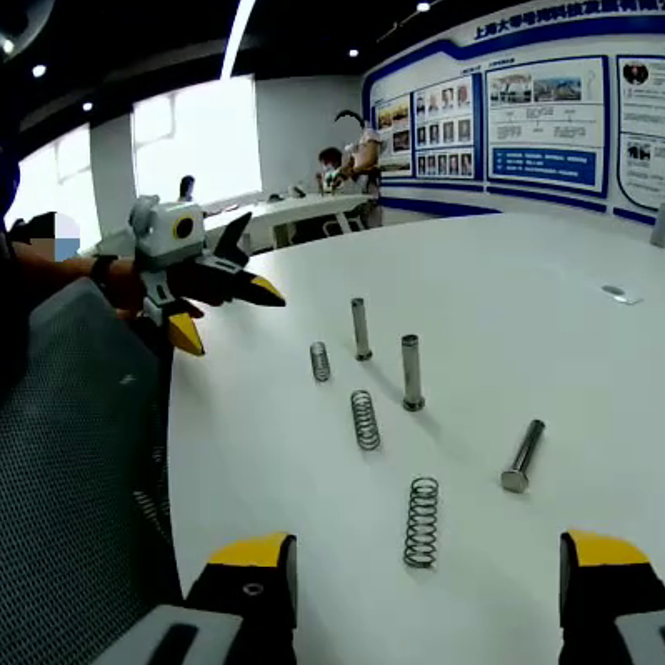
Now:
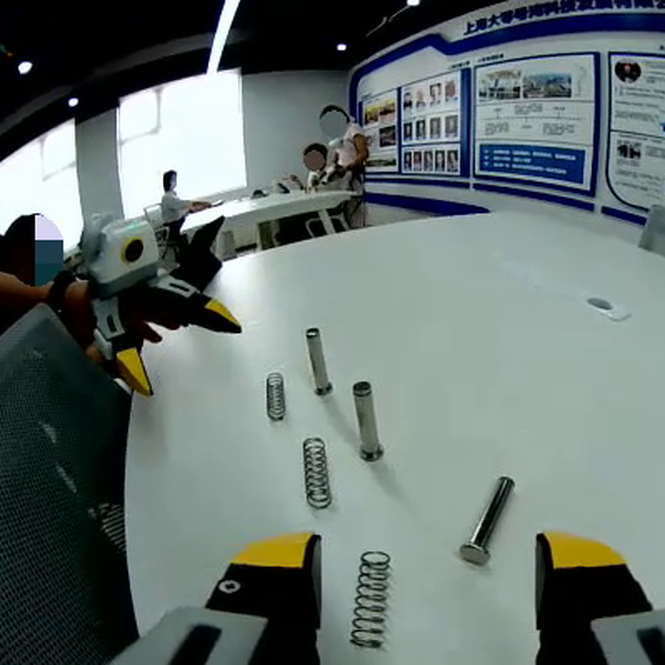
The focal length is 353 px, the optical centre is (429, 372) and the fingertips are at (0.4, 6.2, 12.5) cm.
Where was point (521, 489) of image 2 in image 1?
[551, 436]
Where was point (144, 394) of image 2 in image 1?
[195, 354]
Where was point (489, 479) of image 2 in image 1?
[524, 422]
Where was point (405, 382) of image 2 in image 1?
[441, 356]
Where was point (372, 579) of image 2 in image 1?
[423, 501]
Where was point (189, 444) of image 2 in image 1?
[233, 403]
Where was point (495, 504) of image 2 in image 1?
[530, 442]
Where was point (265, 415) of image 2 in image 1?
[311, 377]
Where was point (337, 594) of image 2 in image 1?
[386, 524]
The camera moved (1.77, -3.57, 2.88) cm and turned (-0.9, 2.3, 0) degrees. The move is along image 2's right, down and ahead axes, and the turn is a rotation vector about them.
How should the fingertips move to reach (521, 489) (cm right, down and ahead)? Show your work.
Match in image 1: (551, 436)
Lens distortion: too large to triangulate
Depth ≈ 21.0 cm
Right of the camera ≈ 5.9 cm
Down from the camera ≈ 7.4 cm
Offset = (right, down, depth) - fingertips = (5.9, 7.4, 21.0) - (0.4, 6.2, 12.5) = (5.5, 1.2, 8.5) cm
Is that point where the fingertips would close? no
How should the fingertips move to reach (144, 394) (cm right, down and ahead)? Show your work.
Match in image 1: (195, 354)
Lens distortion: too large to triangulate
Depth ≈ 20.3 cm
Right of the camera ≈ -21.7 cm
Down from the camera ≈ 1.6 cm
Offset = (right, down, depth) - fingertips = (-21.7, 1.6, 20.3) - (0.4, 6.2, 12.5) = (-22.1, -4.6, 7.8) cm
Is that point where the fingertips would close? no
